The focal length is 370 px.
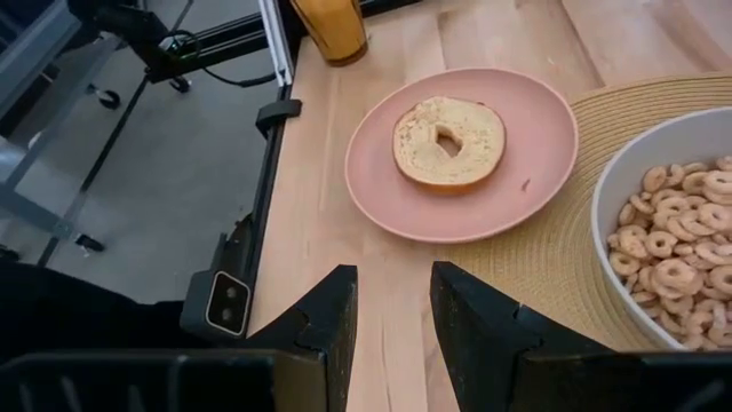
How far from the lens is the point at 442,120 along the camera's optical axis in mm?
341

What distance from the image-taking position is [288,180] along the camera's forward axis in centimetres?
40.7

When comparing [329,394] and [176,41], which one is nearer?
[329,394]

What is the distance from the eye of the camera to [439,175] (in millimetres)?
309

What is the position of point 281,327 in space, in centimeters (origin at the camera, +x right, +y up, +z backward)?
(-1.4, -2.1, -6.5)

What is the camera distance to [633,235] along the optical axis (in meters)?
0.225

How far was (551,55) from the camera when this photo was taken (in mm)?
384

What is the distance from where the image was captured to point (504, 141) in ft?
1.013

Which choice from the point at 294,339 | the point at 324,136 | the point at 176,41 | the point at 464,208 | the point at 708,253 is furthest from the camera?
the point at 176,41

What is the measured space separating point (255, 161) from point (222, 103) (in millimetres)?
629

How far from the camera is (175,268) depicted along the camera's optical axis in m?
1.480

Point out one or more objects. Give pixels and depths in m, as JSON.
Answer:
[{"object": "plate", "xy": [538, 143], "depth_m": 0.321}]

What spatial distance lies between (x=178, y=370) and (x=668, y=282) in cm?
25.2

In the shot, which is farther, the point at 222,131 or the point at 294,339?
the point at 222,131

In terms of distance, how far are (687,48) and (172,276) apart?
1.598 meters

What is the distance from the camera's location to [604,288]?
25.0cm

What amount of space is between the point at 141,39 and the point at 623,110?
0.647 meters

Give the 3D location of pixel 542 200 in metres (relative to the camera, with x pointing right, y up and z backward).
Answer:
(0.130, 0.006, -0.269)
